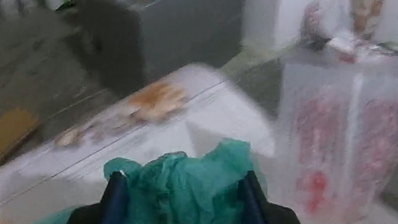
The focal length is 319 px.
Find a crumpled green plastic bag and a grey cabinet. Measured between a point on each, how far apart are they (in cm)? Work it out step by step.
Crumpled green plastic bag: at (178, 216), depth ≈ 10.7 cm
Grey cabinet: at (178, 26), depth ≈ 98.9 cm
Offset across the image ≈ 28.9 cm
Depth offset = 98.9 − 10.7 = 88.2 cm
Straight-line distance = √(offset across the image² + depth offset²) = √(28.9² + 88.2²) = 92.8 cm
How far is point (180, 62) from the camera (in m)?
1.084
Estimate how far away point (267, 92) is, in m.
1.183
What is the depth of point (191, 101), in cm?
40.2
